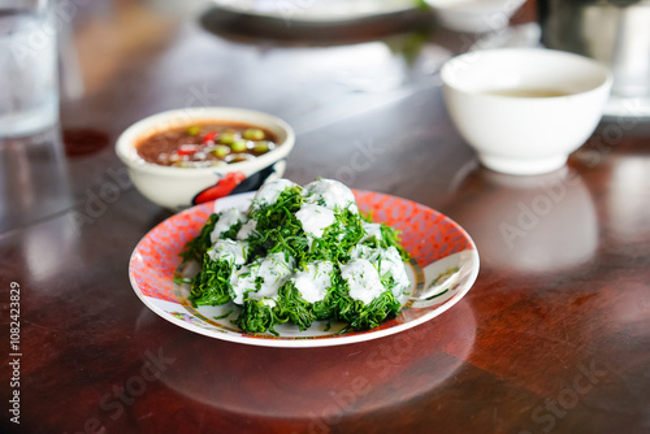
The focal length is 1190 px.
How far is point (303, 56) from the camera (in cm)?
118.7
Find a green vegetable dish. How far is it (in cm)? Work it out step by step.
Position in the image: (299, 260)
Edge pixels: (182, 252), (406, 270)
Size in pixels = sqrt((406 - 182)**2 + (270 - 252)**2) = 225 px
Real size ~ 13.3 cm
Distance from the camera = focal length * real size / size in pixels = 1190 * 13.3 / 225 = 70.3 cm
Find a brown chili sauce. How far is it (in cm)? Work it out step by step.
Position in the image: (206, 144)
Edge pixels: (137, 150), (276, 139)
Size in pixels = sqrt((276 - 137)**2 + (150 - 139)**2) = 139 px
Real size ~ 10.1 cm
Distance from the camera = focal length * real size / size in pixels = 1190 * 10.1 / 139 = 86.5 cm
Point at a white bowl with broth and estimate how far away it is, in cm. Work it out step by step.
Position in the image: (525, 105)
Edge pixels: (446, 103), (603, 107)
Size in pixels = sqrt((603 - 446)**2 + (107 - 103)**2) = 157 px
Real size ~ 11.9 cm
Distance from the camera = focal length * real size / size in pixels = 1190 * 11.9 / 157 = 90.2 cm
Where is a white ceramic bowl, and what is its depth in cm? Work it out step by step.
Position in the image: (202, 178)
Edge pixels: (128, 166), (293, 146)
Size in pixels = sqrt((293 - 128)**2 + (166 - 146)**2) = 166 px
Real size ~ 11.5 cm
Distance from the camera = focal length * real size / size in pixels = 1190 * 11.5 / 166 = 82.4 cm
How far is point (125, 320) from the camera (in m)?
0.731
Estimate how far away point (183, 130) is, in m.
0.884
